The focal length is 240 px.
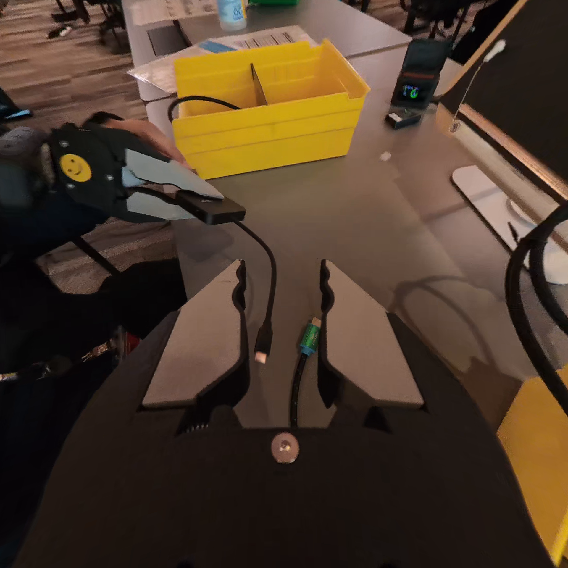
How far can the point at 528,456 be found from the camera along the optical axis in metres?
0.166

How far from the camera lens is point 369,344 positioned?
0.079 meters

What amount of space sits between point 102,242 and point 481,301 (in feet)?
5.458

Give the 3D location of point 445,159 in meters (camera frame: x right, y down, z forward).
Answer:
(0.281, -0.217, 0.415)

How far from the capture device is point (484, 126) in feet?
0.941

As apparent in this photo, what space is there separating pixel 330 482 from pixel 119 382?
0.196ft

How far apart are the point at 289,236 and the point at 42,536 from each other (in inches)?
12.92

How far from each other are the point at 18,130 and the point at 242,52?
385 millimetres

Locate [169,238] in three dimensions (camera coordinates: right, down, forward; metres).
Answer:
(-0.645, -0.253, 1.338)

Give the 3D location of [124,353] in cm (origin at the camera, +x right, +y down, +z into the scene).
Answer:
(-23.3, 10.1, 34.7)

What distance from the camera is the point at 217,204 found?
0.882ft

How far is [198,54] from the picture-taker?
2.225ft

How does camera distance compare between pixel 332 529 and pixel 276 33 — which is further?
pixel 276 33

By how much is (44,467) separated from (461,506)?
41.8cm

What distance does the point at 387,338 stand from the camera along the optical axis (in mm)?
82

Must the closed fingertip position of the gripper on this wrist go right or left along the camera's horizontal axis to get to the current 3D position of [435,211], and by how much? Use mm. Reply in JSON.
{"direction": "right", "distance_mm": 227}

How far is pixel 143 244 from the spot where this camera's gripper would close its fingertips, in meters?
1.427

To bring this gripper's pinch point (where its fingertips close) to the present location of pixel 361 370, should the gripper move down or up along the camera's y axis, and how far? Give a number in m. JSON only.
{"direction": "down", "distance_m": 0.040}

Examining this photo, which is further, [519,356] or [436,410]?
[519,356]

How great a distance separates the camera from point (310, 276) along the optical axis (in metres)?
0.311

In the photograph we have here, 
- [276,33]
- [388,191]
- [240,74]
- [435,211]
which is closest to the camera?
[435,211]

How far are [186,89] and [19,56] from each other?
14.547 ft

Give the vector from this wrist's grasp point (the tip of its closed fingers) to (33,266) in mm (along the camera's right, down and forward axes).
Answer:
(-444, -17, 269)

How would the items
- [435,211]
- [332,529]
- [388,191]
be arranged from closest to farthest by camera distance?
1. [332,529]
2. [435,211]
3. [388,191]

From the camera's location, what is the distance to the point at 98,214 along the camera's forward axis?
0.394 metres

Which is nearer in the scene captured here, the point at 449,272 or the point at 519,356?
the point at 519,356

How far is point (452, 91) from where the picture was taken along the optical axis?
32.1cm
